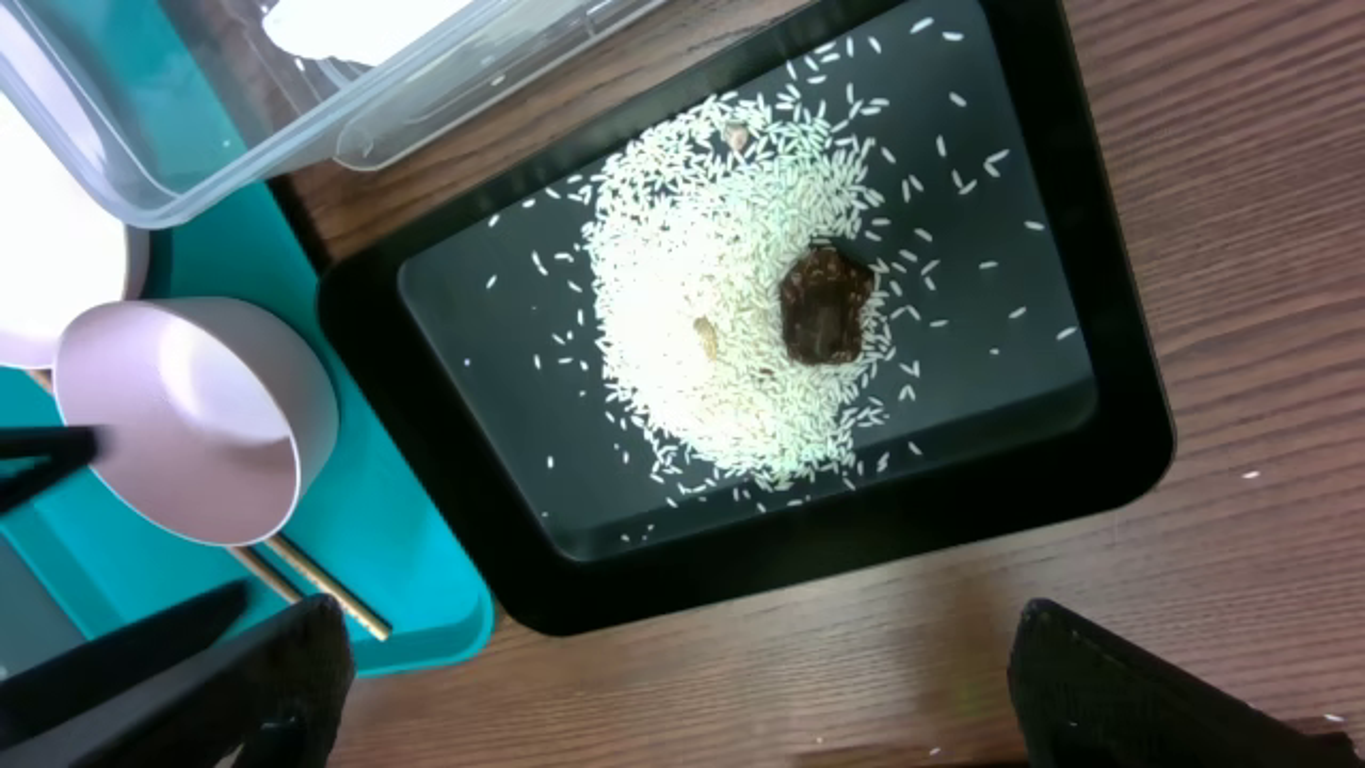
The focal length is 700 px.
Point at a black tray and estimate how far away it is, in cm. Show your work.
Location: (1035, 425)
Edge pixels: (670, 81), (800, 579)
Size in pixels = √((800 − 670)² + (579 − 81)²) = 515 px
Physical size ≈ 19.9 cm
Distance = focal length × physical size ÷ size in pixels = 700 × 19.9 ÷ 515 = 27.0 cm
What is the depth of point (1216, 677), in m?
0.30
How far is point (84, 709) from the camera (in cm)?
17.6
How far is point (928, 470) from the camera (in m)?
0.28
